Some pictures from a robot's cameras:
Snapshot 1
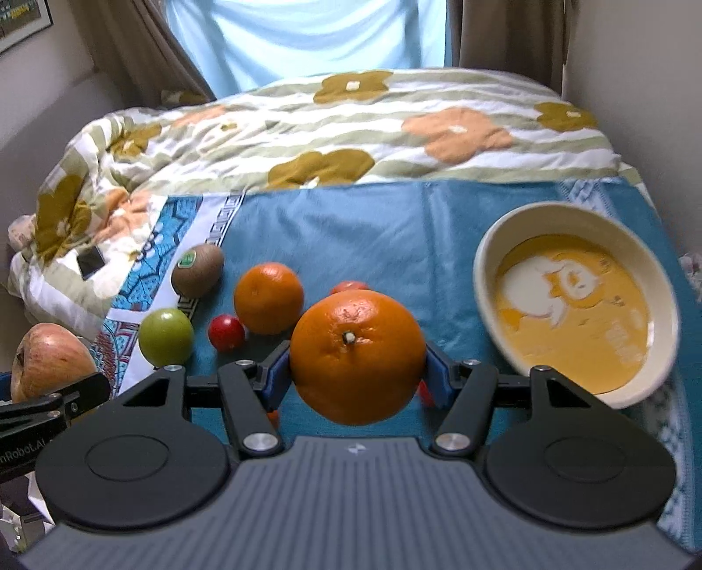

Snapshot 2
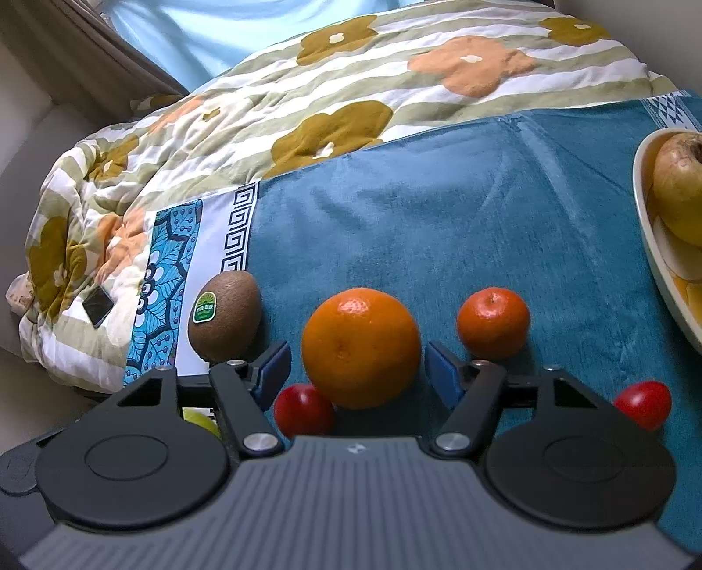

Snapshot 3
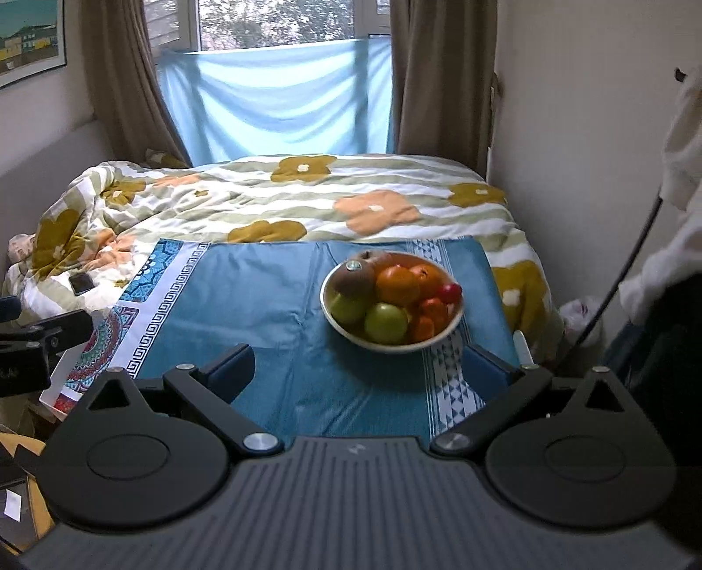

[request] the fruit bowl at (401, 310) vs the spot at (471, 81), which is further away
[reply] the spot at (471, 81)
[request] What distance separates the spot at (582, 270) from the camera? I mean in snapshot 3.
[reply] 86.5cm
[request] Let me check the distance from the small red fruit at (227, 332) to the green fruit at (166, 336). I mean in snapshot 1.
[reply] 5.3cm
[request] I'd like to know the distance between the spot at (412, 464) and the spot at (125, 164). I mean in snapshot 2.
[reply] 115.3cm
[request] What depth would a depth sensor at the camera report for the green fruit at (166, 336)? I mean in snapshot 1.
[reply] 23.2cm
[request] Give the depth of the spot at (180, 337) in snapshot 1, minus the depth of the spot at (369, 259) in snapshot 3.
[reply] -22.7cm
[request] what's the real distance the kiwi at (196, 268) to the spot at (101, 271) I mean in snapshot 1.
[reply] 60.3cm
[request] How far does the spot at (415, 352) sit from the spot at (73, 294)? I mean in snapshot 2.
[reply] 93.6cm
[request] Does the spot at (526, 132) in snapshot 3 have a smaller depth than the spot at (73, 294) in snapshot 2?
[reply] no
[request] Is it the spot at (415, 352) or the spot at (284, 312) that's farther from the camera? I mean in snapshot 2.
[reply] the spot at (284, 312)
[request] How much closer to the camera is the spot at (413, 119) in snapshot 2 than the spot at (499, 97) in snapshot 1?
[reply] 32.7cm
